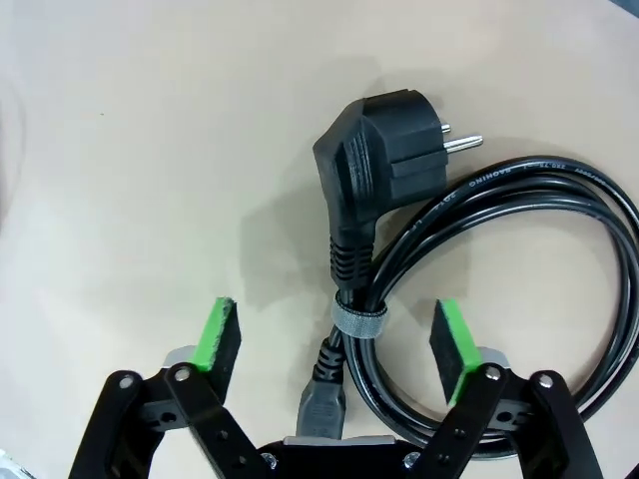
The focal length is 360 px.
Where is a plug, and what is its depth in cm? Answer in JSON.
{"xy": [382, 154], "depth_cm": 10.1}
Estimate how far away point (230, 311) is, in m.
0.13
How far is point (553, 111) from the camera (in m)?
0.11
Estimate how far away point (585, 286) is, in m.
0.13
